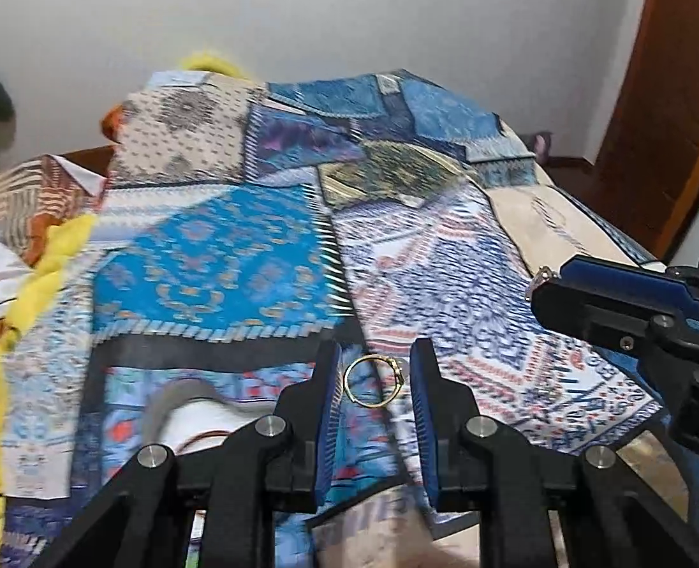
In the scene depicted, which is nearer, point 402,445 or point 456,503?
point 456,503

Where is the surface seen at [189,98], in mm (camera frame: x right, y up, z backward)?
(-278, 307, -574)

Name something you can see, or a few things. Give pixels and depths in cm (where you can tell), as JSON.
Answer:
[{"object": "wooden door", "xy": [689, 33]}, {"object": "patchwork bedspread", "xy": [224, 263], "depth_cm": 33.9}, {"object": "thin gold ring", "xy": [370, 382]}]

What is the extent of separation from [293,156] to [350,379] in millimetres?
495

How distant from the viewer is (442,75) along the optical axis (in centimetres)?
149.9

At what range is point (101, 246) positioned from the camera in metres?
0.450

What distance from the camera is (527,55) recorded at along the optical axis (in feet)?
4.890

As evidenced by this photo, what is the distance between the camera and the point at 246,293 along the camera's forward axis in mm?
324

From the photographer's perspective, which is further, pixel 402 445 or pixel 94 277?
pixel 94 277

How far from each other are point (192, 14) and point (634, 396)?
155.6 centimetres

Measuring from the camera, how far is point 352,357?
0.903ft

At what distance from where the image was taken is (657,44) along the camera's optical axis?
48.76 inches

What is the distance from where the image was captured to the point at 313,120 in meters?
0.682

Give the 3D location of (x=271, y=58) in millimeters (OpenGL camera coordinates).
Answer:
(-311, 844, -1289)

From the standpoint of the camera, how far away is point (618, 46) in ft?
4.938

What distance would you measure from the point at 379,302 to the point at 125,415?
21.1 centimetres

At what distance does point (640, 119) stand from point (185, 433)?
2.270 metres

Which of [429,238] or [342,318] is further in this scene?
[429,238]
